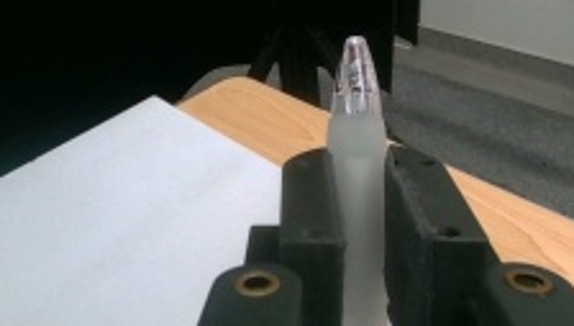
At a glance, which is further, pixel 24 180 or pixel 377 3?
pixel 377 3

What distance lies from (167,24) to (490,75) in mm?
1032

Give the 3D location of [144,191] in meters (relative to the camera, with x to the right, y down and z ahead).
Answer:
(-0.105, 0.021, 0.418)

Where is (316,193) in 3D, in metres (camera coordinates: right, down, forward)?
(0.005, 0.005, 0.090)

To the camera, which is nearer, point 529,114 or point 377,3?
point 377,3

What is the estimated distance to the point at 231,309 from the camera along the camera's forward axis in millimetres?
67

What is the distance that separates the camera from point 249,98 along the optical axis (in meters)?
0.54

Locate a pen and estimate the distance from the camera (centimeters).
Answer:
(357, 165), 9.3 centimeters

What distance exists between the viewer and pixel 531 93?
158.2cm

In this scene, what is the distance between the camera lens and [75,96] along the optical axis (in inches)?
38.60

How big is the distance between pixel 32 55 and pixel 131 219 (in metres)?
0.61

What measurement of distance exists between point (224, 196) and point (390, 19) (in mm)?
954

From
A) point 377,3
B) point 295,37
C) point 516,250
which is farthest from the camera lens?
point 295,37

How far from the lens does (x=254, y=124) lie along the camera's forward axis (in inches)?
20.01

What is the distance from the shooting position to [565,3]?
146.3cm

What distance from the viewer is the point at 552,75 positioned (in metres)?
1.58

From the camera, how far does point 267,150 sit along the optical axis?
47.6cm

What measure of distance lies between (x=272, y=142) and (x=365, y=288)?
39.4cm
